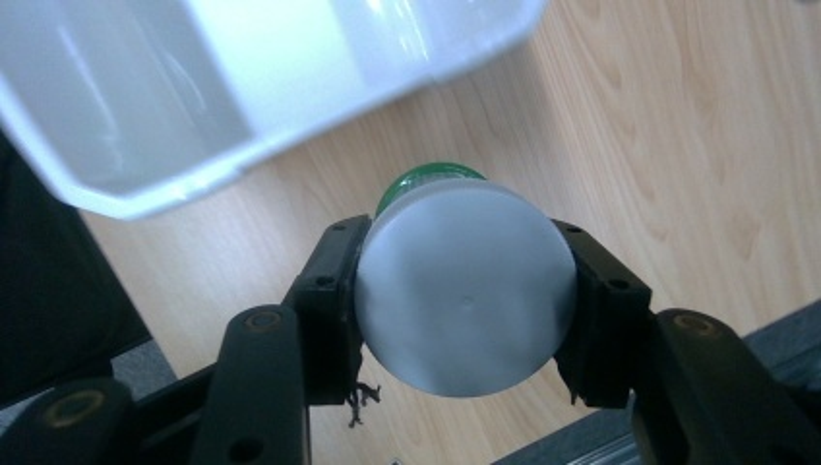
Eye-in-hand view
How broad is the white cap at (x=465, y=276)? 4.2 cm
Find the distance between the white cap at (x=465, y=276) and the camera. 7.8 cm
